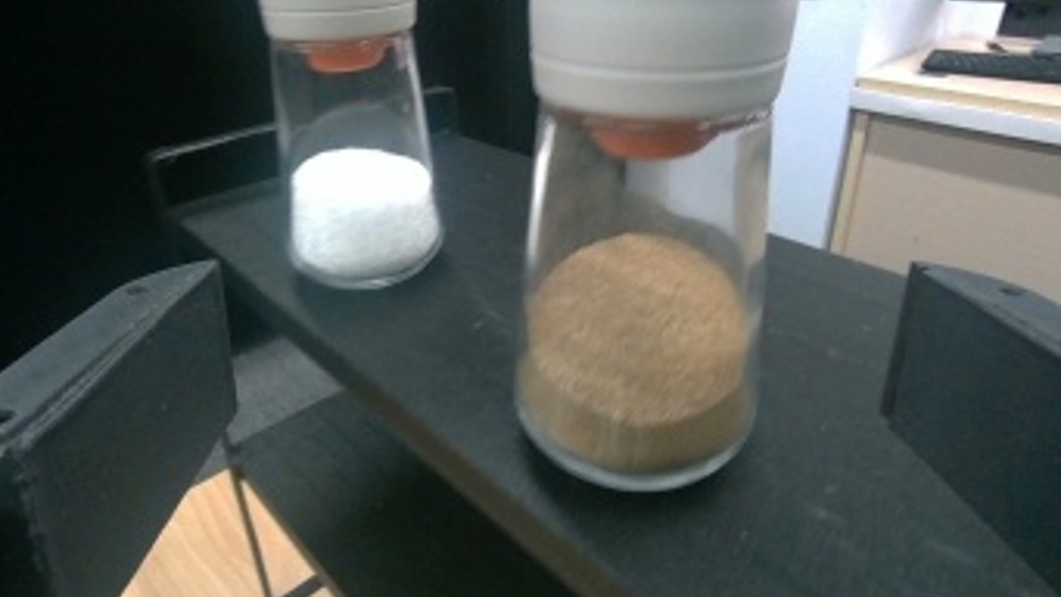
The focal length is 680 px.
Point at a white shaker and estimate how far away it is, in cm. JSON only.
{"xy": [353, 97], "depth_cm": 25.5}
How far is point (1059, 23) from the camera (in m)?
1.437
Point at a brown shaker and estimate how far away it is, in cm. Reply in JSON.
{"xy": [648, 191], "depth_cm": 15.3}
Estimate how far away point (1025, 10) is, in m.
1.475
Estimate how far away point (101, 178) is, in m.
1.198
